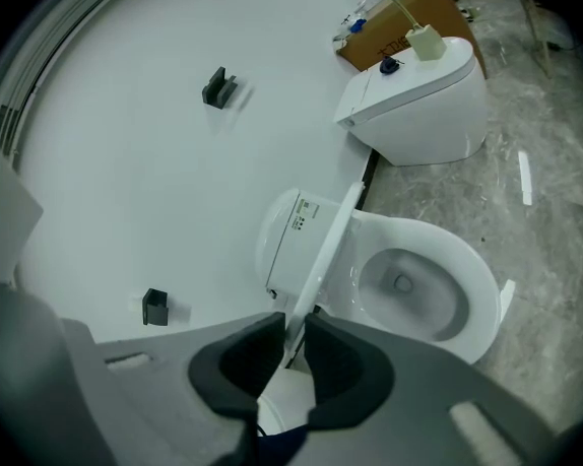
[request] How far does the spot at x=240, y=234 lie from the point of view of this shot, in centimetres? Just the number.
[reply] 76.4
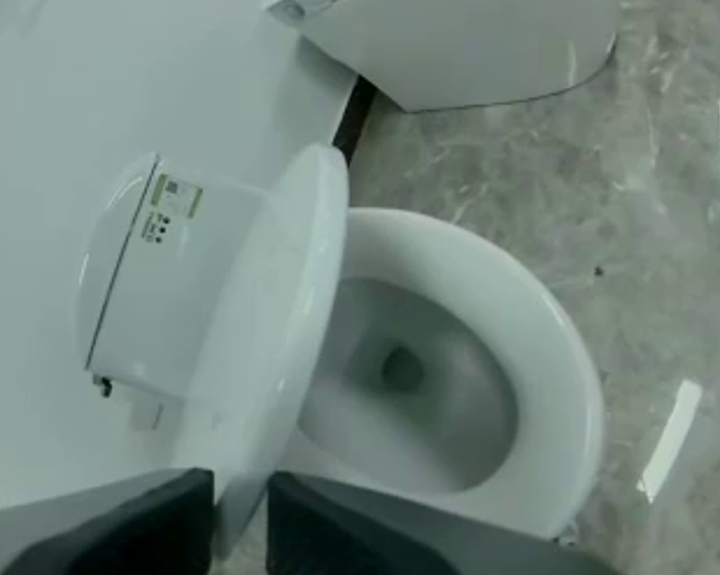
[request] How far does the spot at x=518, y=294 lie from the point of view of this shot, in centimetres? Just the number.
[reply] 27.7
